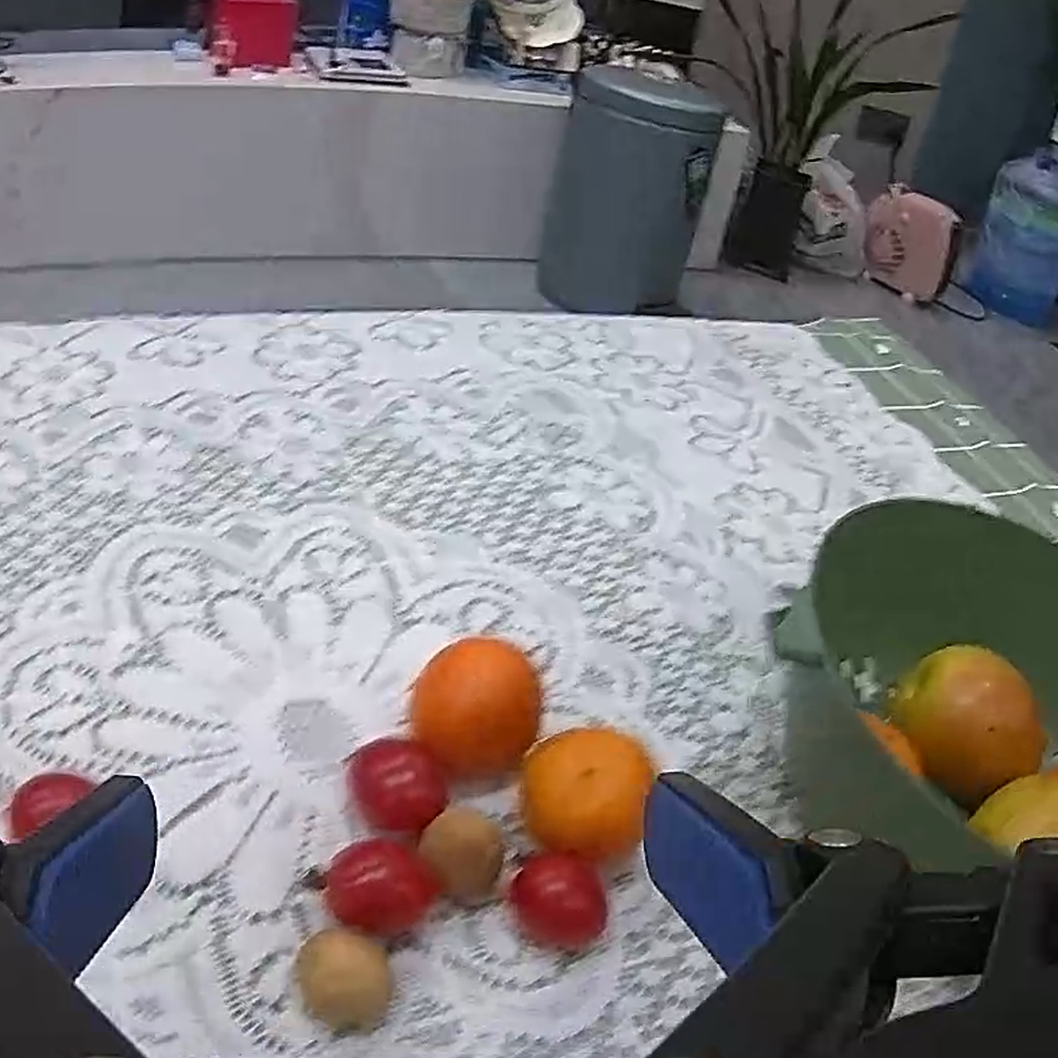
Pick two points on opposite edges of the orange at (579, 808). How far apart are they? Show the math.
Physical size ≈ 4.0 cm
Opposite edges: (570, 853), (598, 727)
Size in pixels = √((598 - 570)² + (853 - 727)²) = 129 px
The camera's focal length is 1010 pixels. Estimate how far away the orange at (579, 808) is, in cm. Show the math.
Distance from the camera = focal length × physical size / size in pixels = 1010 × 4.0 / 129 = 31.3 cm
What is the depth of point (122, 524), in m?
0.416
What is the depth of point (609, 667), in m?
0.388
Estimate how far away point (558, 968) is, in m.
0.284
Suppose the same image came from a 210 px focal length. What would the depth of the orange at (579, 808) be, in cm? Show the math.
Distance from the camera = focal length × physical size / size in pixels = 210 × 4.0 / 129 = 6.5 cm
